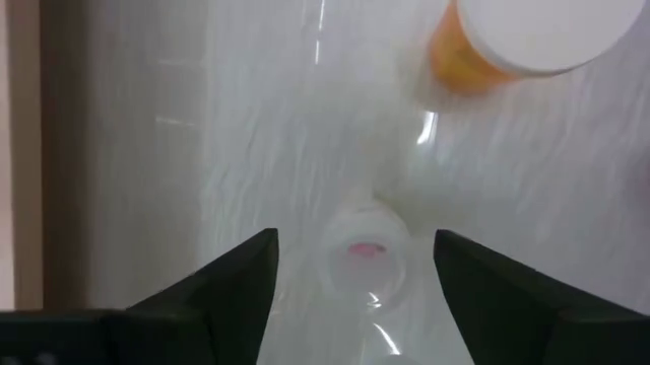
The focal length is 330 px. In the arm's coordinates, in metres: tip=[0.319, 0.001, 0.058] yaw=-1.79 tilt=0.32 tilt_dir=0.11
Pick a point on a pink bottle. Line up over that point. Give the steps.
Pink bottle: pixel (362, 252)
Where the gripper would land: (361, 213)
Gap right in the image ≈ 0.001 m
Gap up in the image ≈ -0.022 m
Image right, in the arm's axes = (cos(yaw), sin(yaw)) = (cos(-1.79), sin(-1.79)) = (-0.217, -0.976)
Image up, in the arm's axes = (-sin(yaw), cos(yaw)) = (0.976, -0.217)
Move = gap right * image right + gap up * image up = 0.001 * (-0.217, -0.976) + (-0.022) * (0.976, -0.217) = (-0.022, 0.004) m
Target = tip + move = (0.319, 0.001) + (-0.022, 0.004) = (0.297, 0.005) m
Distance to move = sqrt((-0.022)^2 + 0.004^2) = 0.022 m
Lined up before the move (within 0.02 m)? 0.022 >= 0.02, so no
